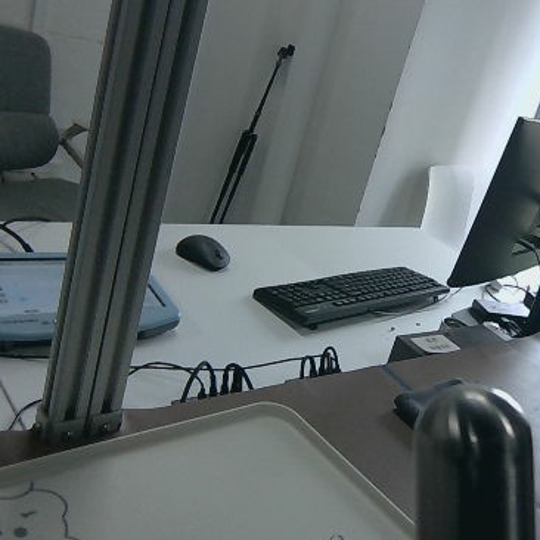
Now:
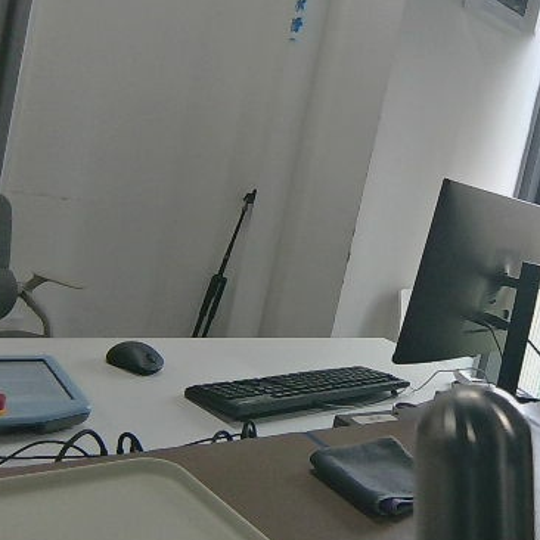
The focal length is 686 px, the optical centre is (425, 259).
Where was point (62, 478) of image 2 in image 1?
[204, 424]
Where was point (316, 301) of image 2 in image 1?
[347, 171]
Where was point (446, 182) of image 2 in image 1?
[520, 122]
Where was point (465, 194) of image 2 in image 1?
[535, 131]
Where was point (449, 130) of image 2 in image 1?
[496, 4]
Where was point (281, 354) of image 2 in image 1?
[330, 247]
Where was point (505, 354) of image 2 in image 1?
out of view
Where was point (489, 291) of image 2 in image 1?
[539, 217]
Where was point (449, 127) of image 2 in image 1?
[497, 1]
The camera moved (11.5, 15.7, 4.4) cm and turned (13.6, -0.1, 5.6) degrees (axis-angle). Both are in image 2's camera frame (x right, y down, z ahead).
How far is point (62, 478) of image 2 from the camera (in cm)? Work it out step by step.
In image 1: (204, 424)
Lens distortion: small
Corrected for the turn = (204, 424) rotated by (-13.6, 0.1, -5.6) degrees = (211, 634)
Disparity in y = 634 - 478 = 156 px
Pixels from centre = 634 - 259 = 375 px
Depth = (focal length * move down - pixels from centre * move ahead) / disparity = (686 * 15.7 - 375 * 4.4) / 156 = (10770.2 - 1650) / 156 = 9120.2 / 156 = 58.5 cm
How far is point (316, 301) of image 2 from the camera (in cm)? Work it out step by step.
In image 1: (347, 171)
Lens distortion: small
Corrected for the turn = (347, 171) rotated by (-13.6, 0.1, -5.6) degrees = (348, 342)
Disparity in y = 342 - 301 = 41 px
Pixels from centre = 342 - 259 = 83 px
Depth = (focal length * move down - pixels from centre * move ahead) / disparity = (686 * 15.7 - 83 * 4.4) / 41 = (10770.2 - 365.2) / 41 = 10405 / 41 = 253.8 cm
